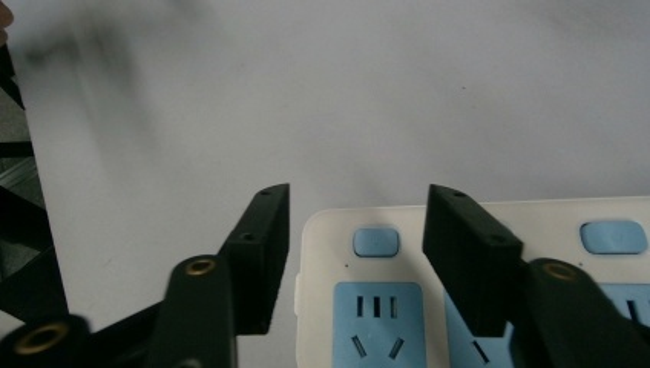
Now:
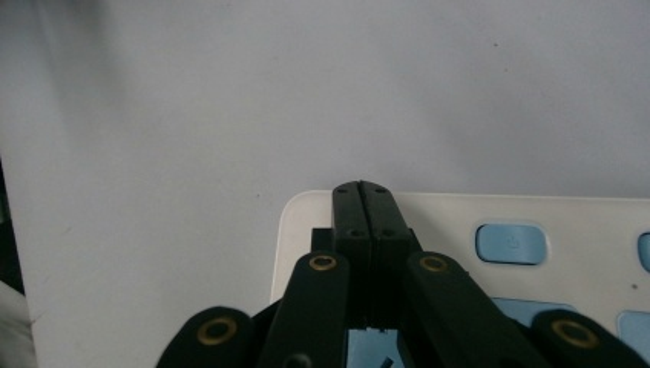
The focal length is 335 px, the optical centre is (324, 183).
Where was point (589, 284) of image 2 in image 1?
hidden
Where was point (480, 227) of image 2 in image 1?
moved
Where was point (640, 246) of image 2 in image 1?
[577, 232]
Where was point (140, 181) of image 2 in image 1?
[173, 212]
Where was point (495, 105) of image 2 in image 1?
[467, 134]
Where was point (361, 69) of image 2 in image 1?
[358, 111]
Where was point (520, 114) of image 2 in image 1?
[487, 141]
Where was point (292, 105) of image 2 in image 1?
[302, 142]
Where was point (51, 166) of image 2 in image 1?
[91, 203]
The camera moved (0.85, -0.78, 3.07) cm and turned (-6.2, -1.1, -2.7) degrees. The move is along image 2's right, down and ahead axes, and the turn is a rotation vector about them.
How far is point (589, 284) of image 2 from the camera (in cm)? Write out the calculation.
Match in image 1: hidden, so can't triangulate
Depth: about 9.1 cm
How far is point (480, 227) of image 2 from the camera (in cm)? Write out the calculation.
Match in image 1: it moved, so can't triangulate
Depth: about 10.2 cm
